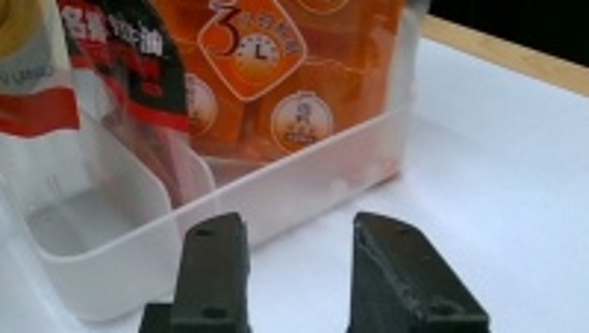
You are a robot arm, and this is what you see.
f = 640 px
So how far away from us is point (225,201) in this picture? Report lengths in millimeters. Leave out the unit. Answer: 304
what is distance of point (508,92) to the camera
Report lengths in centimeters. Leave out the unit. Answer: 47.0
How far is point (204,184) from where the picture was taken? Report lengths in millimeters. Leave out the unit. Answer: 299
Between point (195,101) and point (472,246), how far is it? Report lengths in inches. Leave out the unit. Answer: 6.8
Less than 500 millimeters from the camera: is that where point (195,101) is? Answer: Yes
